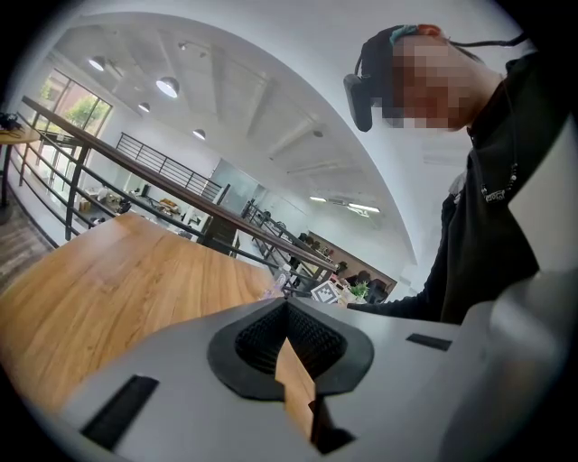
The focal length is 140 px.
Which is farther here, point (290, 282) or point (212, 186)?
point (212, 186)

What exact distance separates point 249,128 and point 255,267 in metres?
5.38

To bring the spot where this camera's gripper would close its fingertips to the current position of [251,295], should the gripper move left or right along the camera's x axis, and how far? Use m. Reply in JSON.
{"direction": "left", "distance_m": 0.174}

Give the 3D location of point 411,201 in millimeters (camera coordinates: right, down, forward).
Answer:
(1965, -474, 1680)

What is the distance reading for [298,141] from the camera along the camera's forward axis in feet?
11.79

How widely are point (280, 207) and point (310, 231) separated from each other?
6.212 ft

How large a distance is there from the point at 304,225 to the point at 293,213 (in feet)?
2.62

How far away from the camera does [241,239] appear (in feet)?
14.33

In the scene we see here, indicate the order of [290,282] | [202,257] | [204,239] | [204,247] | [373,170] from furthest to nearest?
[290,282]
[373,170]
[204,239]
[204,247]
[202,257]

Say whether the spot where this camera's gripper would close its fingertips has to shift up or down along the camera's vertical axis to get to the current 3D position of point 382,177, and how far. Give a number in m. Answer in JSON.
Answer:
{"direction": "up", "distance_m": 0.625}

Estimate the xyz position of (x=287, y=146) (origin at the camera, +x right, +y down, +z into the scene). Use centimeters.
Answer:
(6.3, -288.4, 419.3)

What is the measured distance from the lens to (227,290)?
21.88 inches

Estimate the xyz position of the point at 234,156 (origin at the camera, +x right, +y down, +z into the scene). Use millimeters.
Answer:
(-2203, -3240, 5255)

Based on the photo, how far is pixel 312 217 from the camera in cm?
694.9

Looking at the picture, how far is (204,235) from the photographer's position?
854 millimetres

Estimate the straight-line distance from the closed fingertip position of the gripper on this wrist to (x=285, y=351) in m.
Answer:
0.48

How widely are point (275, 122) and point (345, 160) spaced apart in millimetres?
2303

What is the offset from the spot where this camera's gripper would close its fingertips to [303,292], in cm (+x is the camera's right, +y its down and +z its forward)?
(18.2, 59.1, 125.7)

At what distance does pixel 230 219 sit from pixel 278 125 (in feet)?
13.32

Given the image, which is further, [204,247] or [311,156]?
[311,156]

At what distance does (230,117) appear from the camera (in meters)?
3.91

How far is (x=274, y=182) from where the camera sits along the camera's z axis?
6380 mm

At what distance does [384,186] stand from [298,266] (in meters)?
1.60

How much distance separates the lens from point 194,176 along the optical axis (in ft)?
15.65

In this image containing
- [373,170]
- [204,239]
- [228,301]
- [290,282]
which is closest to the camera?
[228,301]

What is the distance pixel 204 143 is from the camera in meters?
4.61

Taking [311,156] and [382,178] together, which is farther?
[311,156]
